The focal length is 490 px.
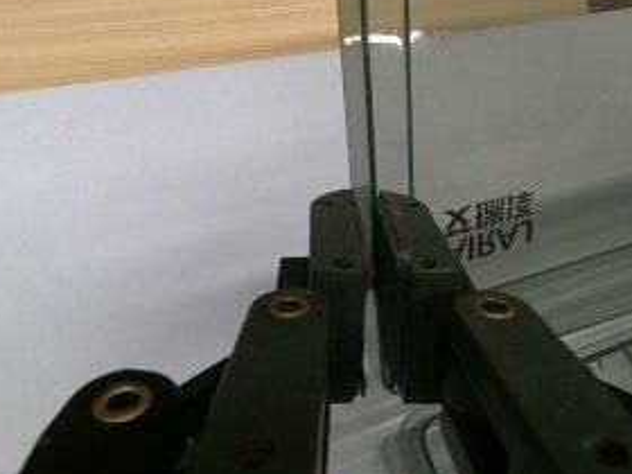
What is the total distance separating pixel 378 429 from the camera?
0.143 m

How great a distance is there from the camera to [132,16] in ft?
0.762

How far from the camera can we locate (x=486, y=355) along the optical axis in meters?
0.064

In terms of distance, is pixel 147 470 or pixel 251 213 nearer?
pixel 147 470

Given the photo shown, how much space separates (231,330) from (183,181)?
56mm

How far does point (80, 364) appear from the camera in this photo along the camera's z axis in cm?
14.2

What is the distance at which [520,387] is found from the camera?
0.058 m

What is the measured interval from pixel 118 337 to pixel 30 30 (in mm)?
158

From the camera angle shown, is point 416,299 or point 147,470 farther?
point 416,299

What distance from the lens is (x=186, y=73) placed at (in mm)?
195

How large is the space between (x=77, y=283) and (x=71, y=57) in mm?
119

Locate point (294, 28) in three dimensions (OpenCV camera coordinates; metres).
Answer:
(-0.010, -0.104, 0.244)

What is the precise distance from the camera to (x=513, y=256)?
0.163m

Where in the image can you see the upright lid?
[578,109]

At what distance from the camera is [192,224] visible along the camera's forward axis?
166mm

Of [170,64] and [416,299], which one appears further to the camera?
[170,64]

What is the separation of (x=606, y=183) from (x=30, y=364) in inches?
7.97

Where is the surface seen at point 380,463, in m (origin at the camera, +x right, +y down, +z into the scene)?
(0.019, 0.065, 0.139)
